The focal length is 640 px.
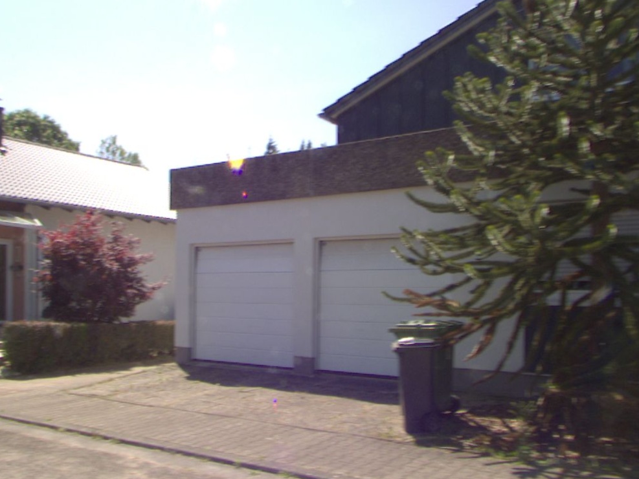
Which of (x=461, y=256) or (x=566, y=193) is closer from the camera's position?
(x=461, y=256)

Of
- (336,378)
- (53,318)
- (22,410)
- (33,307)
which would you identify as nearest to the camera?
(22,410)

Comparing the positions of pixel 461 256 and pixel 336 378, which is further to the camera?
pixel 336 378

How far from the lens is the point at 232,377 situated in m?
10.3

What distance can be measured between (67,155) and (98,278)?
422 inches

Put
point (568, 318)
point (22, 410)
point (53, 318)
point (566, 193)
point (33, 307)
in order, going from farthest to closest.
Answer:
point (33, 307) → point (53, 318) → point (566, 193) → point (22, 410) → point (568, 318)

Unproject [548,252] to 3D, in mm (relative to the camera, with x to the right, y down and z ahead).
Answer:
(2080, 129, 6108)

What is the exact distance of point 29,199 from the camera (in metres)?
14.8

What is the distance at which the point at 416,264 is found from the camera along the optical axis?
7838mm

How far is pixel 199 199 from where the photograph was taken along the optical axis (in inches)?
458

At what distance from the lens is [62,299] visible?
13700mm

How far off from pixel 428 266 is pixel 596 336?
6.58ft

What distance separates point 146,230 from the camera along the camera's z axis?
19332 mm

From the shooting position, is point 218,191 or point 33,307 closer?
point 218,191

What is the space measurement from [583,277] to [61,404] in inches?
260

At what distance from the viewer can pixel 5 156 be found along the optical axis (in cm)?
1833

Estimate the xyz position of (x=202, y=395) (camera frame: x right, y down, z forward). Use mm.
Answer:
(-1672, 2134, 8808)

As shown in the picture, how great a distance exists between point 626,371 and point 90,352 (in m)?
9.98

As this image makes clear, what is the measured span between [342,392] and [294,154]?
3852 millimetres

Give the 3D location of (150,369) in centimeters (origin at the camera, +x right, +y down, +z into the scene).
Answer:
(-355, 261, 1290)

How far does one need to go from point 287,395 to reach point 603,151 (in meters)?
4.82

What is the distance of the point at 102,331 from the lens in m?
12.8

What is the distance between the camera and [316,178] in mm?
10387
